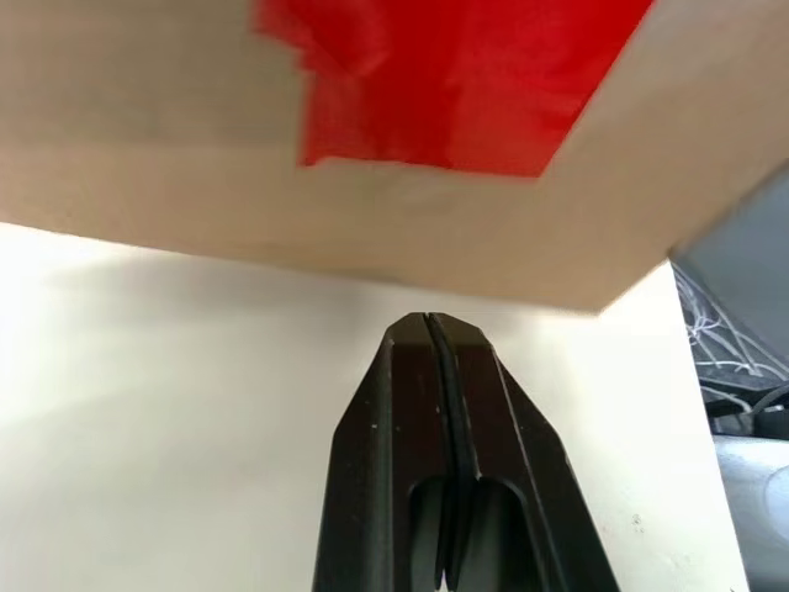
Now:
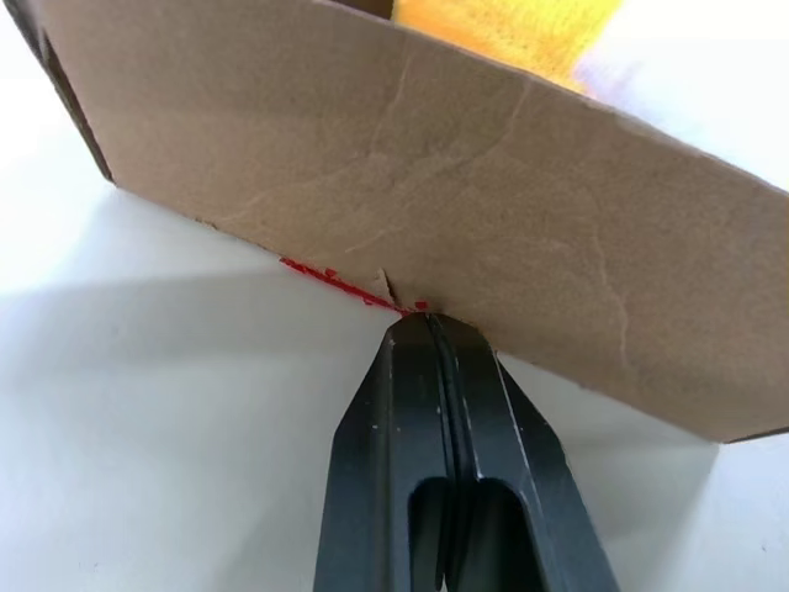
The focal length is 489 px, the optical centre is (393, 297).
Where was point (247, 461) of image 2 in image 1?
out of view
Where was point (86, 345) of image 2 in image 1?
out of view
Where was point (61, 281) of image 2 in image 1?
out of view
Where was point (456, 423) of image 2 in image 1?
on the gripper
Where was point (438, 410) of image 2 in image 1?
on the gripper
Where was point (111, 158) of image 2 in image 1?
out of view
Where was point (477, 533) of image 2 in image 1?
on the gripper
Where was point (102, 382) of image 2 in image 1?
out of view
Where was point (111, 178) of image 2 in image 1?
out of view
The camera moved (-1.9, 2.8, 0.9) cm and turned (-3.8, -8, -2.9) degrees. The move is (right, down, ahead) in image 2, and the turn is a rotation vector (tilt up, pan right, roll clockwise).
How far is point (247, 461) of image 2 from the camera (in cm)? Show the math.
Match in image 1: out of view, so can't triangulate
Estimated depth ≈ 8.9 cm
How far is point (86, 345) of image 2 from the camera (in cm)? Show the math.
Match in image 1: out of view, so can't triangulate
Estimated depth ≈ 9.5 cm
